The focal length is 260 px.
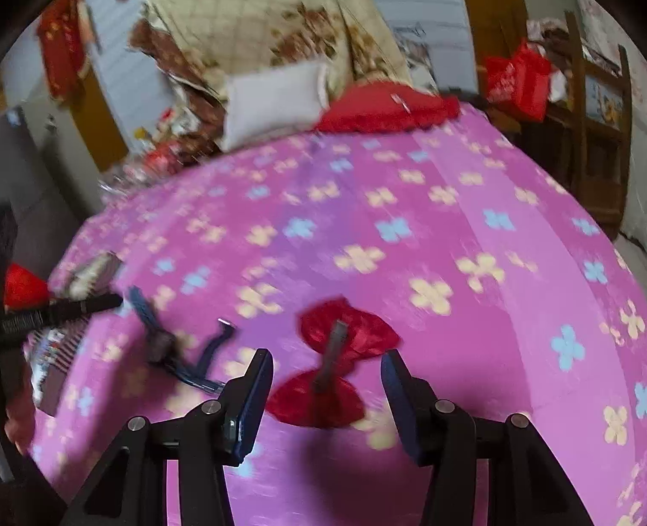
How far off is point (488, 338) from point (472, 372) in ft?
0.10

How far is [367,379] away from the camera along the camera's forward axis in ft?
0.56

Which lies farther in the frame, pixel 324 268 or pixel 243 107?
pixel 243 107

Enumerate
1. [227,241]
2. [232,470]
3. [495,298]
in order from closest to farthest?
[232,470]
[495,298]
[227,241]

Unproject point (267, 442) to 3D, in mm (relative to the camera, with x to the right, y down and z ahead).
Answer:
(-40, 123, 149)

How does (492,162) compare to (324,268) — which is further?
(492,162)

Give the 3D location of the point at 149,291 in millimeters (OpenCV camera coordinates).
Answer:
(-247, 35, 314)

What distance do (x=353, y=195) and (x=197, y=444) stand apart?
34.0 cm

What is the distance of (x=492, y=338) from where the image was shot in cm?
16.5

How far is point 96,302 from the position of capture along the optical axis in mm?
141

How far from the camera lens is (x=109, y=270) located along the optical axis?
0.37m

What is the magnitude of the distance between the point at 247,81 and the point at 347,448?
3.838 ft

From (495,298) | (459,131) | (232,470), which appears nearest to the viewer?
(232,470)

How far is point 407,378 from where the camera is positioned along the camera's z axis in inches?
3.46

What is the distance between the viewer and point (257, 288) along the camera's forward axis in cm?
26.4

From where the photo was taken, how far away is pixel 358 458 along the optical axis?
0.428ft

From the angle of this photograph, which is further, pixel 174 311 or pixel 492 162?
pixel 492 162

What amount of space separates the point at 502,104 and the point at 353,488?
45.39 inches

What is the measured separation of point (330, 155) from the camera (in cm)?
48.6

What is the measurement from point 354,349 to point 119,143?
1629 mm

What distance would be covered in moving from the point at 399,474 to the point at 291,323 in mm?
149

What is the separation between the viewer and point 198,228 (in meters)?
0.40

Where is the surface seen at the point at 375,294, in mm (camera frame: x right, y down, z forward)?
(45, 26, 224)
